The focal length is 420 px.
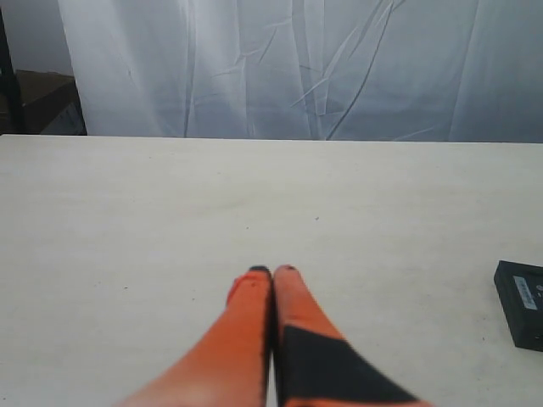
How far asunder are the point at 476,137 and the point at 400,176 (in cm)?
35.7

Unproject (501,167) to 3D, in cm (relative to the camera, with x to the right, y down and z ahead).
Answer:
(34.9, -2.6, 63.8)

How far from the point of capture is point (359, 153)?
0.674 meters

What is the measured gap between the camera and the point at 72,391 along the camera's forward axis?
0.304 m

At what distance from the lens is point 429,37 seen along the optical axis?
76.4cm

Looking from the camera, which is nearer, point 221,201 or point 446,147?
point 221,201

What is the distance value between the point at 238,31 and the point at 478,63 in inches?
17.66

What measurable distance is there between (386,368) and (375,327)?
40 millimetres

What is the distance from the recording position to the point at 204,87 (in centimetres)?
80.5

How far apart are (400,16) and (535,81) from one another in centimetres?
29.9

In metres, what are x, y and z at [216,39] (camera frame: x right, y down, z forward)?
(-0.097, -0.265, 0.764)

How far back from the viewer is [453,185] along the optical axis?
586 millimetres

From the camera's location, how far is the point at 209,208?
51.9 cm

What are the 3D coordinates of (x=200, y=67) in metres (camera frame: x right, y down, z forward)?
(-0.131, -0.221, 0.786)

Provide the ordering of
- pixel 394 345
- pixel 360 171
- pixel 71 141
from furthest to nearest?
pixel 71 141 → pixel 360 171 → pixel 394 345

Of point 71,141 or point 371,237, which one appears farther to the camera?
point 71,141

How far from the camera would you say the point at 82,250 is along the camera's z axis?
443 mm

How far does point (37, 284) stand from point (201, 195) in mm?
212

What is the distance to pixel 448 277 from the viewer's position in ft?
1.373

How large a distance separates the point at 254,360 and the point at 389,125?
0.829 metres

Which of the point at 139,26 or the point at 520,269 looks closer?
the point at 520,269

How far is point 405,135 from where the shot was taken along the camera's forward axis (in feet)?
2.821

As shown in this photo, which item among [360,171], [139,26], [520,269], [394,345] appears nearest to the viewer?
[394,345]
